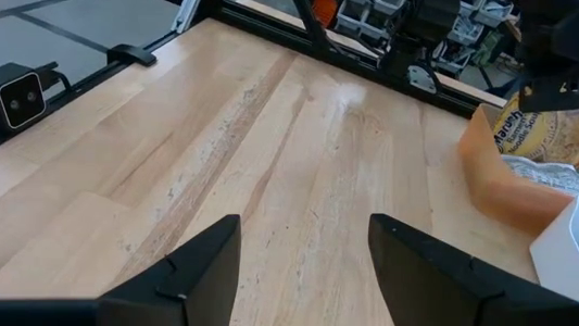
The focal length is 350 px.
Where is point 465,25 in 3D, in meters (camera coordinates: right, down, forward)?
(0.942, -0.739, 1.944)

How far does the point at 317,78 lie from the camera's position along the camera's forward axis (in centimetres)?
59.9

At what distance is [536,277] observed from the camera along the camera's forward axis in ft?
1.272

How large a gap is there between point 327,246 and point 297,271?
4.5 centimetres

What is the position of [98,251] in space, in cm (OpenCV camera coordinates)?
(-14.5, 6.7, 25.6)

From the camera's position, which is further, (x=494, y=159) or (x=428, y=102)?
(x=428, y=102)

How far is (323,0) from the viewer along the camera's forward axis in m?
2.447

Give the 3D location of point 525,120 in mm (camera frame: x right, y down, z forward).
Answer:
(293, -53, 453)

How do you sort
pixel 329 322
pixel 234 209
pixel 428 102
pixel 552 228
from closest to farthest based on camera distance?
pixel 329 322, pixel 234 209, pixel 552 228, pixel 428 102

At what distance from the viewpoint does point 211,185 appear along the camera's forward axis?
0.344 meters

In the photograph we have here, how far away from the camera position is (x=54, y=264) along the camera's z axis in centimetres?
23.9

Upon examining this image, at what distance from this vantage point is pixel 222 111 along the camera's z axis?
0.443 meters

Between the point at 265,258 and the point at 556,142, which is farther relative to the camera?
the point at 556,142

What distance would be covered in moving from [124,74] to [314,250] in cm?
32.4

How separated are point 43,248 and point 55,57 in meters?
2.002

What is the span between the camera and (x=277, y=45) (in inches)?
25.85

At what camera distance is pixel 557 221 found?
0.390 meters

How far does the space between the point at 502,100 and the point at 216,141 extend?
66.1 centimetres

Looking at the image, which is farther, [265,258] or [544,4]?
[544,4]

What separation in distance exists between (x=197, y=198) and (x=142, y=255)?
3.00 inches

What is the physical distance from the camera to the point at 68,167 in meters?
0.305

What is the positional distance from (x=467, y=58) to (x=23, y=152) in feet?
7.288

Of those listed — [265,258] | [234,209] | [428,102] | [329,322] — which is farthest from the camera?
[428,102]
